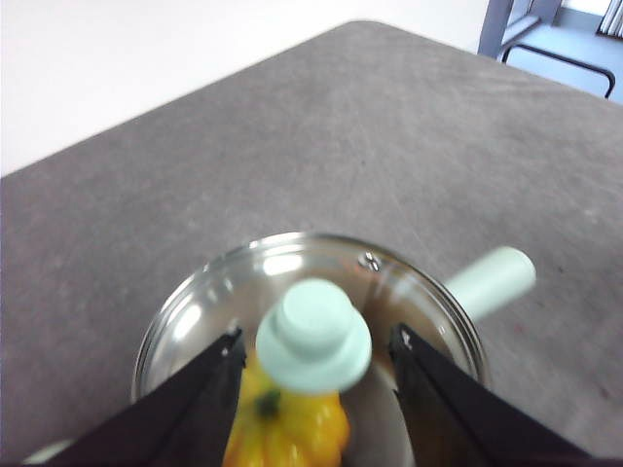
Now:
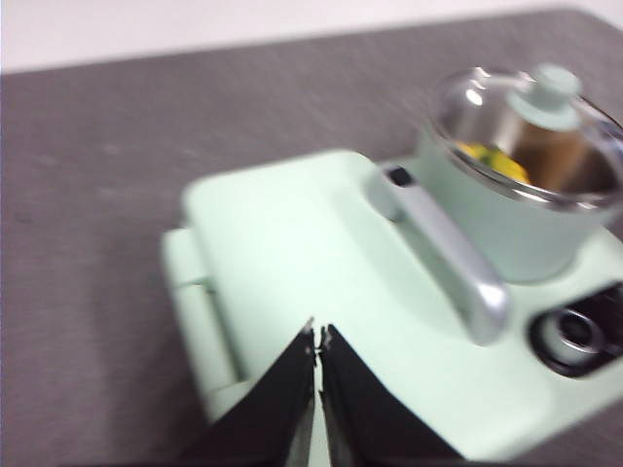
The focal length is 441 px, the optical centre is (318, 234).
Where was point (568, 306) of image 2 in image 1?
out of view
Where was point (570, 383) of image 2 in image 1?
out of view
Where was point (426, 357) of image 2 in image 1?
out of view
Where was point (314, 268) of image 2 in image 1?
out of view
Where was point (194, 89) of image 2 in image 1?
out of view
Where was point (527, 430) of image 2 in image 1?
out of view
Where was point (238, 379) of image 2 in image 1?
out of view
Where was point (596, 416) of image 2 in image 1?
out of view
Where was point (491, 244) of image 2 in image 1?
out of view
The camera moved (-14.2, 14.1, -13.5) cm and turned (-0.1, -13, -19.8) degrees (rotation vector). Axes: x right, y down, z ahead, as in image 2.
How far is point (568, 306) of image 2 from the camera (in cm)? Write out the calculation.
Match in image 1: out of view, so can't triangulate
Depth ~ 34.2 cm
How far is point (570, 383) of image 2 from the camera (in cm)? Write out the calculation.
Match in image 1: out of view, so can't triangulate
Depth ~ 29.9 cm
